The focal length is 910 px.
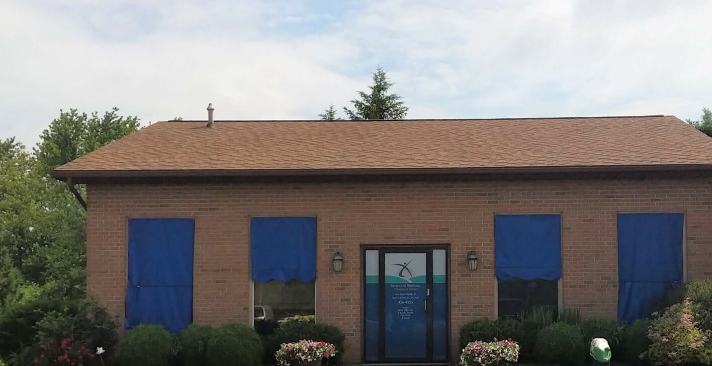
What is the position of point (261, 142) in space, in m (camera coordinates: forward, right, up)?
(21.12, -2.10, 0.91)

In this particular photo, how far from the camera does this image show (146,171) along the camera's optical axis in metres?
18.5

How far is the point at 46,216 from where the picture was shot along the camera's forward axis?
155 feet

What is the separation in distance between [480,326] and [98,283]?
762 cm

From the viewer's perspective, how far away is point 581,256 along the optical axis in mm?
17684

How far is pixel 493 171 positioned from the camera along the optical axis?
17.8 meters

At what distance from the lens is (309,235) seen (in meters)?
18.4

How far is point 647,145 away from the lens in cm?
1911

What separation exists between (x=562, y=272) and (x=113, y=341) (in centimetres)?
872

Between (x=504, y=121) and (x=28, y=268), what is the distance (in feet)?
104

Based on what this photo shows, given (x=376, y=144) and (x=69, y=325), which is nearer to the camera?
(x=69, y=325)

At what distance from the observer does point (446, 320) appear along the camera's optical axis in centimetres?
1773

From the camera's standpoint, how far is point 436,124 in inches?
898

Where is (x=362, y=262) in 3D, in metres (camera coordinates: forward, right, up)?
(18.18, 0.13, -1.57)

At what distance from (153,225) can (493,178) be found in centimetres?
685

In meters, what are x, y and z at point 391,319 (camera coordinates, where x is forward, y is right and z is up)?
(17.95, 0.70, -2.69)

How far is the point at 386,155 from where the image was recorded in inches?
756

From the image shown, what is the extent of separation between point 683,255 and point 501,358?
498 centimetres

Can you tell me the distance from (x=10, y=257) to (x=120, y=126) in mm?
21182
